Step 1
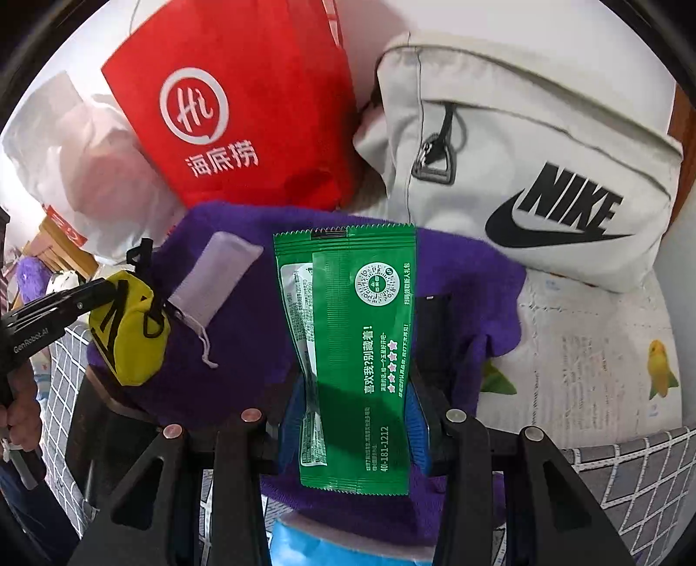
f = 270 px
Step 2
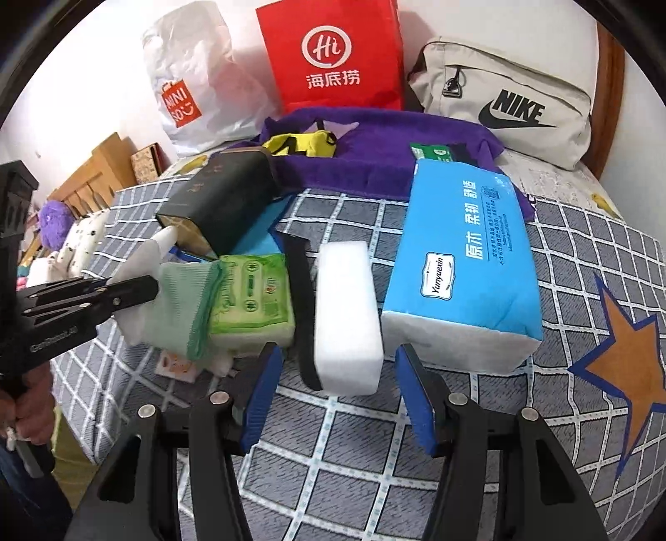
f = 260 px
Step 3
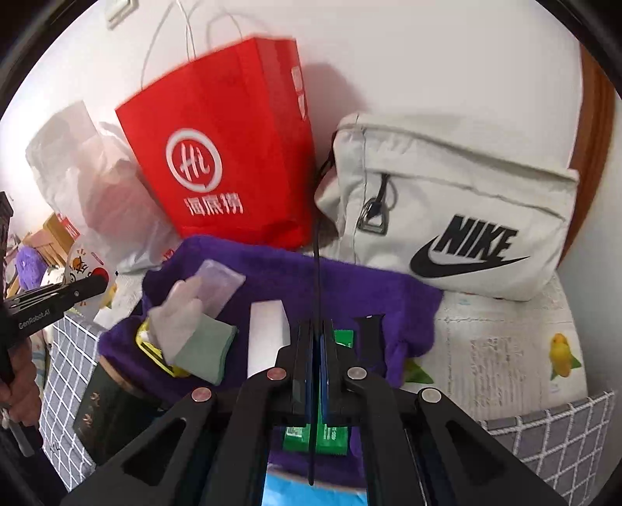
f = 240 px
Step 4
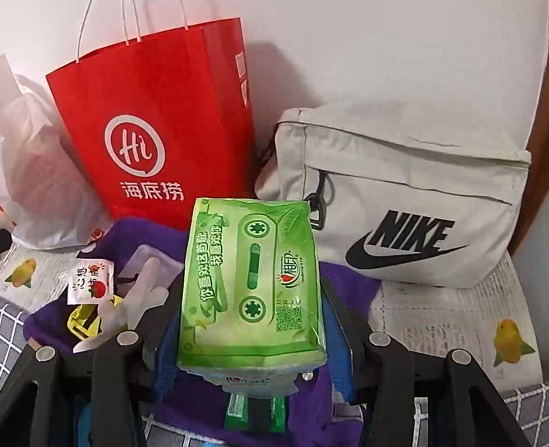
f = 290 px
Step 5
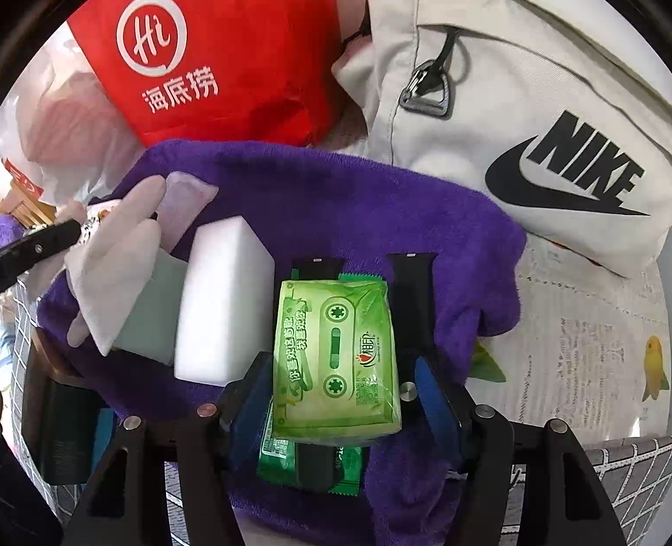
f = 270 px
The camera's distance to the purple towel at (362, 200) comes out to 17.6 cm.
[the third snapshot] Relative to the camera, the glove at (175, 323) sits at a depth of 18.3 cm.
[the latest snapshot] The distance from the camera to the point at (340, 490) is 10.4 cm.
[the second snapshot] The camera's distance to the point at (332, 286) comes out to 13.4 cm.
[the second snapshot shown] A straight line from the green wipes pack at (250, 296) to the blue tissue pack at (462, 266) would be 13.0 cm long.
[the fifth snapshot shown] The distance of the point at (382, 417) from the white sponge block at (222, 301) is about 8.2 cm.
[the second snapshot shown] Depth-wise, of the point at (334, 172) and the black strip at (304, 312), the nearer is the black strip at (304, 312).
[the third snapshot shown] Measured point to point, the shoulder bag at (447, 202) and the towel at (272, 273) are 21.5 cm apart.
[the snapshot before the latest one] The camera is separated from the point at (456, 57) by 29.1 cm.
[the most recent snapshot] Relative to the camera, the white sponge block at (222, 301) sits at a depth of 10.8 cm.
